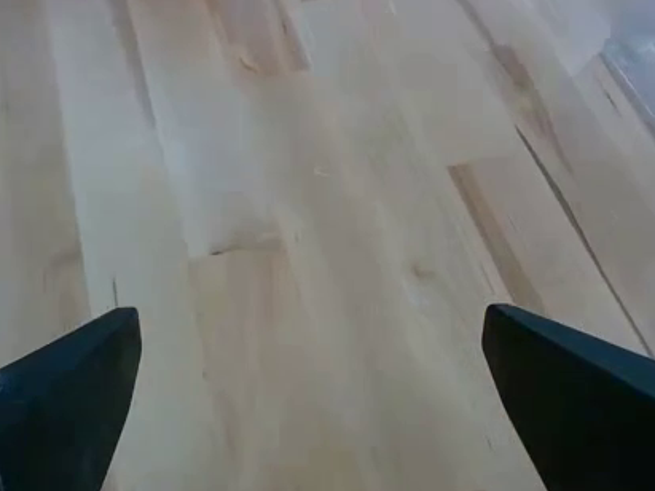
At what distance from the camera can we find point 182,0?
0.29m

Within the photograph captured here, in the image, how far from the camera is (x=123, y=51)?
10.88 inches

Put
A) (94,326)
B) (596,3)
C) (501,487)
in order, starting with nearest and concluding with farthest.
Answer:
(94,326) → (501,487) → (596,3)

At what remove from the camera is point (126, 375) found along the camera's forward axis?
94 millimetres

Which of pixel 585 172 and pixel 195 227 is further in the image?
pixel 585 172

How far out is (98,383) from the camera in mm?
82

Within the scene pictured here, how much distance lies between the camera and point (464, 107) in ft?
0.91

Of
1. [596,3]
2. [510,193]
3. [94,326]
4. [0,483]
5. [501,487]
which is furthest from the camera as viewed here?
[596,3]

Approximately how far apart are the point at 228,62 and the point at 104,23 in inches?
3.07

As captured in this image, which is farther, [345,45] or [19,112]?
[345,45]

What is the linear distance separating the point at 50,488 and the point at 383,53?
0.27 m

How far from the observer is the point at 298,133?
10.36 inches

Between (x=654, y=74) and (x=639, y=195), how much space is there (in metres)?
0.08

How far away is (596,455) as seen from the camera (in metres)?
0.08

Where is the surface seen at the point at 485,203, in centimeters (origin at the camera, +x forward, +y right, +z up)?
(25.5, 7.4, 2.0)

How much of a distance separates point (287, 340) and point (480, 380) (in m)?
0.08

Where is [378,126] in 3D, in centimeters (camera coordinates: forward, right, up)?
(26.9, 2.5, 6.0)

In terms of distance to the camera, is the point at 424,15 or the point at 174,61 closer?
the point at 174,61

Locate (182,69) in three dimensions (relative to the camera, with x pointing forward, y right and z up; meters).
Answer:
(0.274, -0.078, 0.095)

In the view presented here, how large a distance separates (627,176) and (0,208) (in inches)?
11.90

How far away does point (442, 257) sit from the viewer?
0.792ft

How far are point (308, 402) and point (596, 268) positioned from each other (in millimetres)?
143

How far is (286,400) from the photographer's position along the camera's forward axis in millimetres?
208
